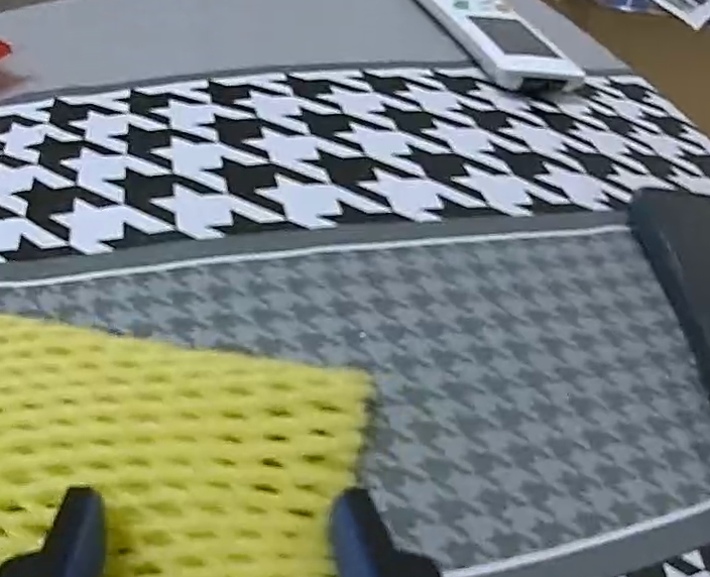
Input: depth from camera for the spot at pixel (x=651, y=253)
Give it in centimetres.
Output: 19.9cm.
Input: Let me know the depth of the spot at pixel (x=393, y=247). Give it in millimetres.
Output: 193mm.
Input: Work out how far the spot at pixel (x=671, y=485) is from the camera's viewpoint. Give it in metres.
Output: 0.141m.
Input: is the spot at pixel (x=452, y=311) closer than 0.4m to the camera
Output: Yes.
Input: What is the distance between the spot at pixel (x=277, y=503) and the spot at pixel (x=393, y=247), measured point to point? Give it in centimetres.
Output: 9.7cm.
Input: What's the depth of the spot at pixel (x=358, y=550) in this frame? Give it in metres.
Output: 0.095m.
